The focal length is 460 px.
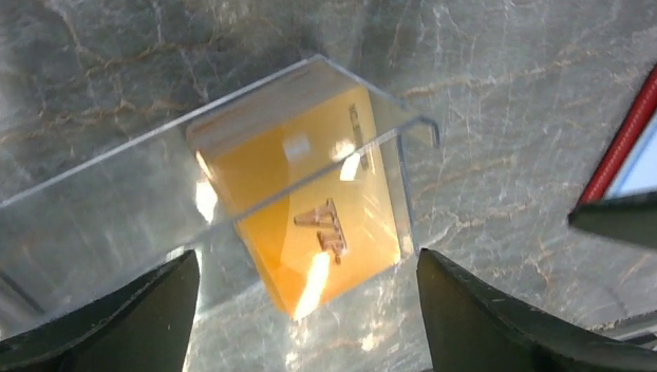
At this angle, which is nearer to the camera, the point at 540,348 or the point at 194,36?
the point at 540,348

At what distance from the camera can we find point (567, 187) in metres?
0.291

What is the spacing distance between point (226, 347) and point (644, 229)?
0.185m

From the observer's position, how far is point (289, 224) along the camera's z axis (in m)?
0.160

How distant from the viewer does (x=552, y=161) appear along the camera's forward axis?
26.9cm

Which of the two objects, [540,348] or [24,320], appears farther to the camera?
[24,320]

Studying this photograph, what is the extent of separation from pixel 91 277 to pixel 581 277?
0.360 metres

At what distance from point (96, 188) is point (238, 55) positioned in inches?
2.60

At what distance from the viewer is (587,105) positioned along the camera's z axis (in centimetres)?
25.6

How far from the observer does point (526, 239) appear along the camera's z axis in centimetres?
30.2

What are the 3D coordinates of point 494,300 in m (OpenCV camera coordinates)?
(0.037, 0.026, 0.103)

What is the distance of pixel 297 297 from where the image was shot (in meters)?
0.180

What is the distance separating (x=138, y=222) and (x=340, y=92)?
88mm

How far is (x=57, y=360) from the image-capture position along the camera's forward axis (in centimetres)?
6.6

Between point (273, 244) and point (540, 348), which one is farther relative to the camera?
point (273, 244)

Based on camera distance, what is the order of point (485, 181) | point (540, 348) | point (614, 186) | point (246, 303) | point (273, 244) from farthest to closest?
point (614, 186) > point (485, 181) > point (246, 303) > point (273, 244) > point (540, 348)

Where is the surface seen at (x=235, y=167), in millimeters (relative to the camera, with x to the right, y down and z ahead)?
(-28, -5, 138)

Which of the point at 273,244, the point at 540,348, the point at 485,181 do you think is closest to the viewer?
the point at 540,348

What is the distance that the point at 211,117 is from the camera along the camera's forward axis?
0.156 meters

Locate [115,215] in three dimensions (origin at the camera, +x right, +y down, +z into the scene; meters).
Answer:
(-0.077, 0.010, 0.161)

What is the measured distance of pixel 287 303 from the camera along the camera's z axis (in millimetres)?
179

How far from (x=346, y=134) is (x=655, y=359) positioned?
103 millimetres

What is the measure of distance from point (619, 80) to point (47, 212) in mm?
284
